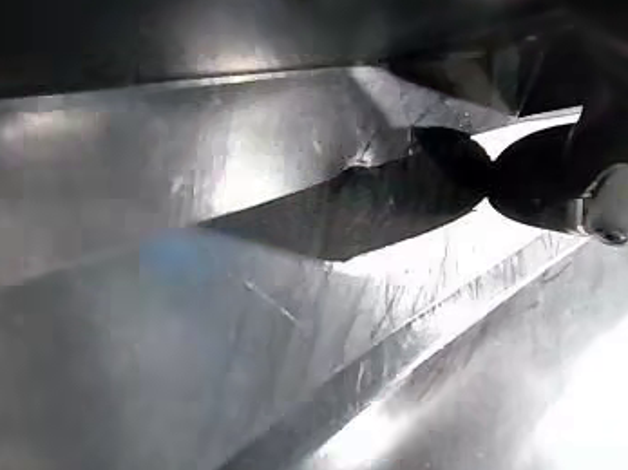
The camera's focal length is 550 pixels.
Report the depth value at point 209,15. roughly 5.4 cm
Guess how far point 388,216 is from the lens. roughly 9.9 cm
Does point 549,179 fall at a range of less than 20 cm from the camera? yes
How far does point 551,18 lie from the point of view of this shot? roughly 7.7 cm
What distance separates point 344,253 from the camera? roughly 9.4 cm
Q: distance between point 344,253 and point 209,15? roughly 5.0 cm
